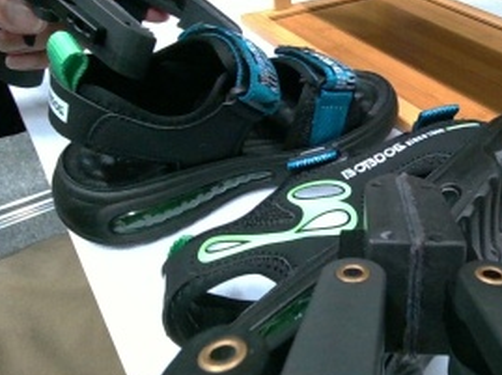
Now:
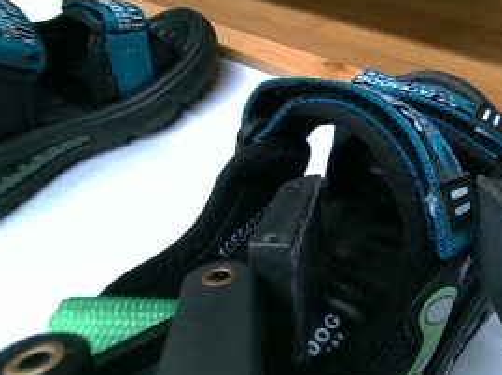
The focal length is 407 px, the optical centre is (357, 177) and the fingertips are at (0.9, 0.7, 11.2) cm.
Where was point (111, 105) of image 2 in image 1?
[300, 150]
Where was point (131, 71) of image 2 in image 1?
[327, 124]
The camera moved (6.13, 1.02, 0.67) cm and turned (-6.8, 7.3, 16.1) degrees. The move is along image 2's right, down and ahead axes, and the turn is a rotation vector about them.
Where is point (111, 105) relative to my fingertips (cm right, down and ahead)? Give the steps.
Same point in image 1: (300, 150)
Lens distortion: small
Corrected for the turn = (300, 150) rotated by (6.8, -7.3, -16.1) degrees = (233, 125)
Disparity in x = 233 − 111 = 122 px
Pixels from centre = 233 − 357 = -124 px
Depth = (focal length × move right − pixels from centre × move ahead) ÷ disparity = (407 × 6.13 − (-124) × 0.67) ÷ 122 = (2494.91 − (-83.08)) ÷ 122 = 2577.99 ÷ 122 = 21.1 cm
Right of the camera ≈ -12.9 cm
Down from the camera ≈ -3.8 cm
Offset = (right, down, depth) − fingertips = (-12.9, -3.8, 21.1) − (0.9, 0.7, 11.2) = (-13.8, -4.5, 9.9) cm
Between the fingers? no
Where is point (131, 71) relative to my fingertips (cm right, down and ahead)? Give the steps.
Same point in image 1: (327, 124)
Lens distortion: small
Corrected for the turn = (327, 124) rotated by (6.8, -7.3, -16.1) degrees = (252, 91)
Disparity in x = 252 − 131 = 121 px
Pixels from centre = 252 − 357 = -105 px
Depth = (focal length × move right − pixels from centre × move ahead) ÷ disparity = (407 × 6.13 − (-105) × 0.67) ÷ 121 = (2494.91 − (-70.35)) ÷ 121 = 2565.26 ÷ 121 = 21.2 cm
Right of the camera = (x − centre x) × depth ÷ focal length = (131 − 357) × 21.2 ÷ 407 = -11.8 cm
Down from the camera = (y − centre y) × depth ÷ focal length = (71 − 177) × 21.2 ÷ 407 = -5.5 cm
Offset = (right, down, depth) − fingertips = (-11.8, -5.5, 21.2) − (0.9, 0.7, 11.2) = (-12.7, -6.2, 10.0) cm
Between the fingers? no
